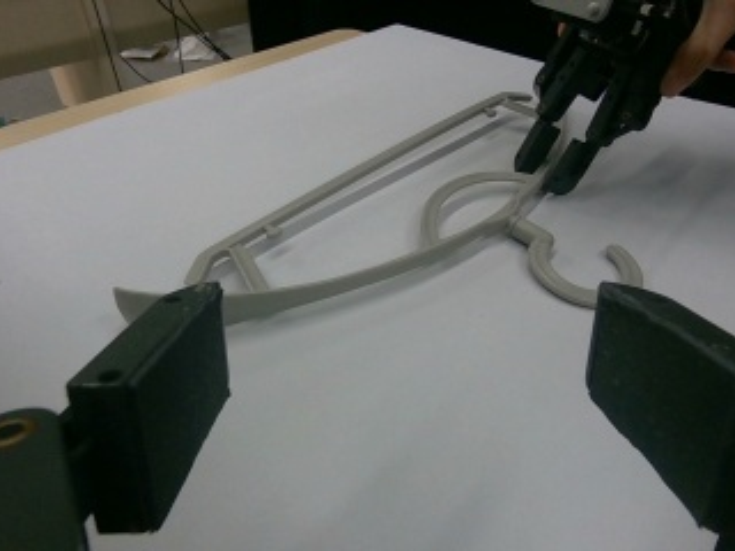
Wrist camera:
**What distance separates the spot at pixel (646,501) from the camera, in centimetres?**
about 19.3 centimetres

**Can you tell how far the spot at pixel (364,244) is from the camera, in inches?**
about 12.1 inches

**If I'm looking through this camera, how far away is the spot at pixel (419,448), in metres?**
about 0.206 metres

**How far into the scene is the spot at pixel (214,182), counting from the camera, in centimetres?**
about 35.6 centimetres

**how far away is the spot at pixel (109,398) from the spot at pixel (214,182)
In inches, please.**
about 12.3 inches

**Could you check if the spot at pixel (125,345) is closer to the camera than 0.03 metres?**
nope

